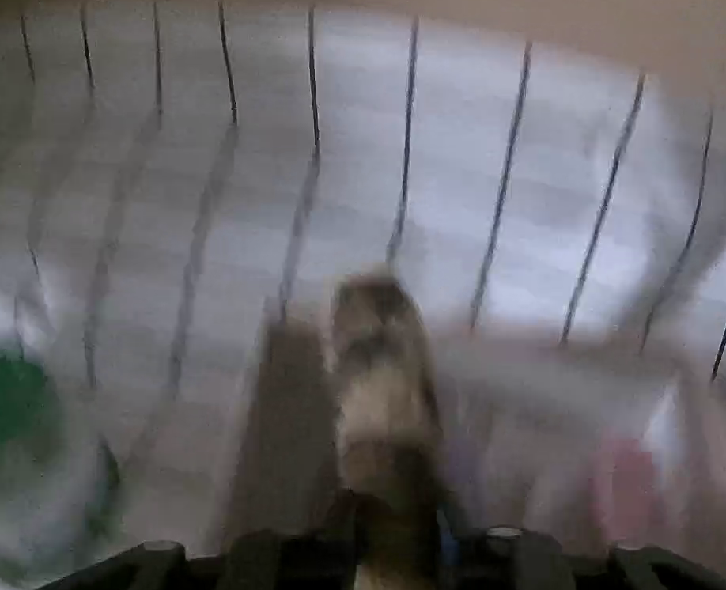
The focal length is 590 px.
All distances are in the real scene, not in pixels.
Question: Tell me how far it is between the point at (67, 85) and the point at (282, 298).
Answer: 180 millimetres

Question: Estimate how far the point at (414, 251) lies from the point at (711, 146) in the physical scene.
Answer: 152 millimetres

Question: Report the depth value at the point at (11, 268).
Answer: 290 millimetres

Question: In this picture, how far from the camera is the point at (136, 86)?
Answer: 287 millimetres

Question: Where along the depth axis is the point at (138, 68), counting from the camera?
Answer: 280 millimetres

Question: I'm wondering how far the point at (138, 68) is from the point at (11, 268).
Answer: 129 millimetres

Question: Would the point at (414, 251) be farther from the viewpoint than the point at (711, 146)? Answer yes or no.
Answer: yes

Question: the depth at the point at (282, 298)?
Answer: 289 millimetres

